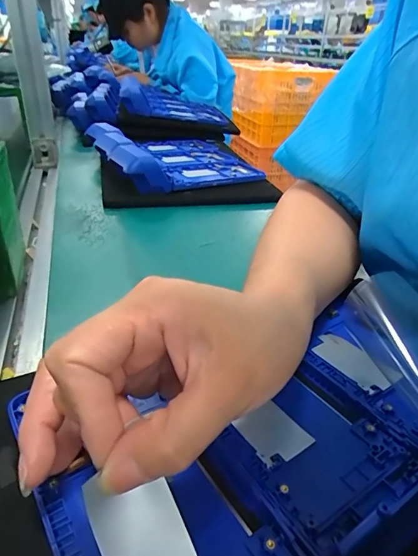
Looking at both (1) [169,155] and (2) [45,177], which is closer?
(2) [45,177]

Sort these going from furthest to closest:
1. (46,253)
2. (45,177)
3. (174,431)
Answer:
(45,177) → (46,253) → (174,431)

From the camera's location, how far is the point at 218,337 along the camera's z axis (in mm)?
151

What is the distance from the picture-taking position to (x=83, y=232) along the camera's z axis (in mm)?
452

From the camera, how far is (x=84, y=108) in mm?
822

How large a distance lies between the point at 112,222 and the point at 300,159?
0.834 ft

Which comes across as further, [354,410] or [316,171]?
[316,171]

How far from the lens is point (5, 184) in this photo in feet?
1.080

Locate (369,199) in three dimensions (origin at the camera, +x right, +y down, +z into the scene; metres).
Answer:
(0.103, -0.050, 0.262)

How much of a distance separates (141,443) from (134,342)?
0.033 meters

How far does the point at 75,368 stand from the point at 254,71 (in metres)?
2.405

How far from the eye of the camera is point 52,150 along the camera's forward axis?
2.171ft

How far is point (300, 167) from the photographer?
12.48 inches

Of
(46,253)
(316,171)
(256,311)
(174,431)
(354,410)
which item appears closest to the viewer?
(174,431)

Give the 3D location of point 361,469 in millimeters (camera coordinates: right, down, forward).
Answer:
(72, 90, 191)

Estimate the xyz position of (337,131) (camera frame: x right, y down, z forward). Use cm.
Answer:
(9.2, -10.5, 29.1)

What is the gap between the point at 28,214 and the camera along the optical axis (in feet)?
1.594

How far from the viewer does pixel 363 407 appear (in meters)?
0.224

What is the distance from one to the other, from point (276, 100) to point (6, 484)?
2235 millimetres

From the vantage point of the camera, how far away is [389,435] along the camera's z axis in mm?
209

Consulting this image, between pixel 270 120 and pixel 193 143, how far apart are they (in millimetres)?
1569

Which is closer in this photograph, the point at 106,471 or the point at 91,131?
the point at 106,471
